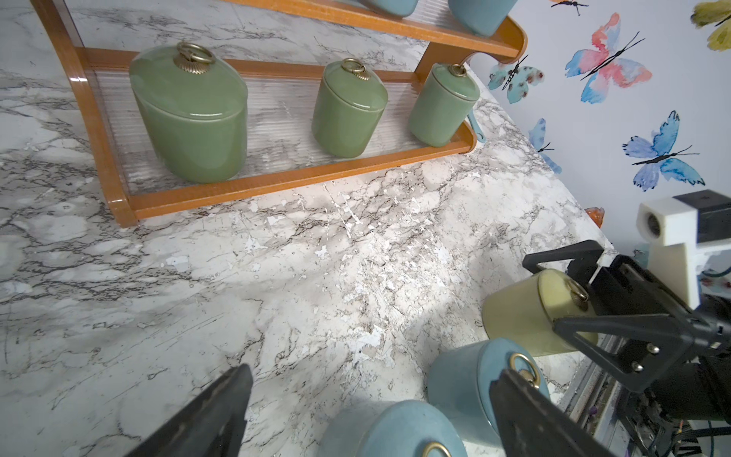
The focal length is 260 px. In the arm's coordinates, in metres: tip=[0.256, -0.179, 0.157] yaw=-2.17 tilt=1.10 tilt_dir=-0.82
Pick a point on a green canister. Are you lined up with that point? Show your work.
Green canister: at (191, 92)
Spot straight below the gripper: (298, 397)
Error right in the picture ≈ -0.116 m
Error up in the picture ≈ 0.165 m
Picture right, in the arm's axes = (cos(yaw), sin(yaw)) = (cos(-2.17), sin(-2.17)) = (-0.564, -0.826)
Picture up, in the arm's axes = (-sin(yaw), cos(yaw)) = (0.826, -0.564)
Move = error right × picture right + error up × picture up = -0.116 × (-0.564, -0.826) + 0.165 × (0.826, -0.564) = (0.202, 0.003) m
Target = tip + move = (0.256, -0.179) + (0.202, 0.003) = (0.458, -0.176) m
Length of the move = √(0.202² + 0.003²) = 0.202 m
Lined up (within 0.02 m)? 0.202 ≥ 0.02, so no
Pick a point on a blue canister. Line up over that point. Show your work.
Blue canister: at (463, 372)
Spot straight below the gripper: (298, 397)
Error right in the picture ≈ 0.122 m
Error up in the picture ≈ 0.017 m
Picture right, in the arm's axes = (cos(yaw), sin(yaw)) = (cos(-2.17), sin(-2.17)) = (-0.564, -0.826)
Picture up, in the arm's axes = (-sin(yaw), cos(yaw)) = (0.826, -0.564)
Move = error right × picture right + error up × picture up = 0.122 × (-0.564, -0.826) + 0.017 × (0.826, -0.564) = (-0.055, -0.110) m
Target = tip + move = (0.256, -0.179) + (-0.055, -0.110) = (0.201, -0.289) m
Length of the move = √((-0.055)² + (-0.110)²) = 0.123 m
Lined up before moving (within 0.02 m)? 0.123 ≥ 0.02, so no
